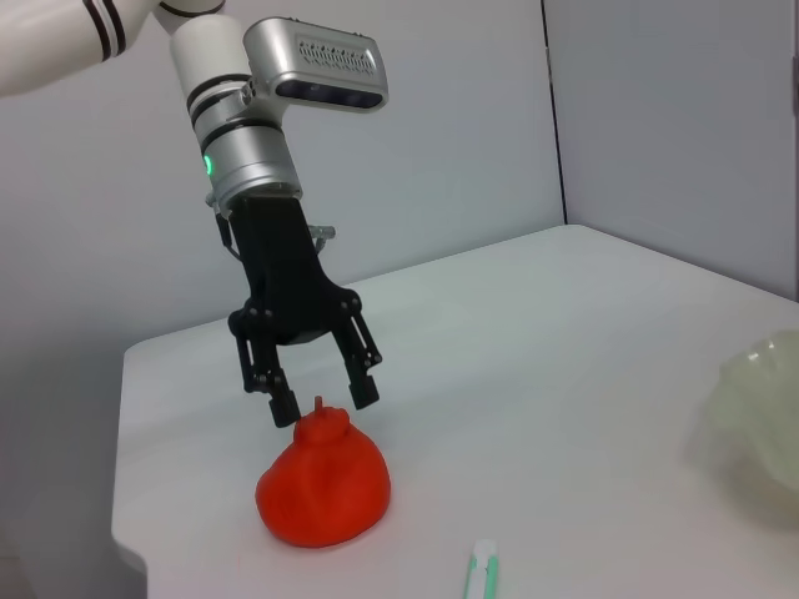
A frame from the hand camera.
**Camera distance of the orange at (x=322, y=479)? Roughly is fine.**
About 46 centimeters.

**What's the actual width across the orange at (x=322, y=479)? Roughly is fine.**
About 7 centimeters.

